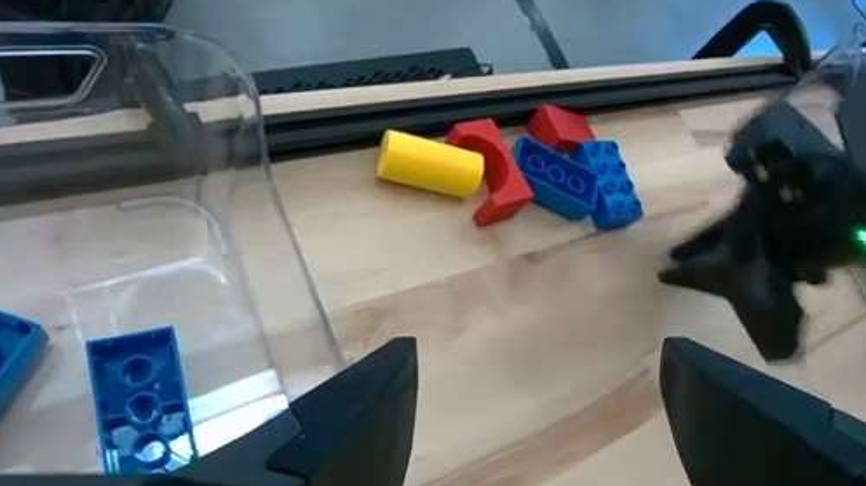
Do you know how wide the small blue block located at (561, 182) is?
Answer: roughly 0.038 m
The yellow cylinder located at (426, 164) length?
Answer: roughly 0.062 m
For a two-finger grasp, how wide is the yellow cylinder located at (426, 164)?
Answer: roughly 0.029 m
Estimate the distance from the camera to the yellow cylinder located at (426, 164).
Answer: roughly 0.337 m
The small blue block located at (561, 182): how long?
Answer: roughly 0.062 m
Where along the depth axis is the small blue block located at (561, 182), counting from the camera?
Answer: roughly 0.383 m
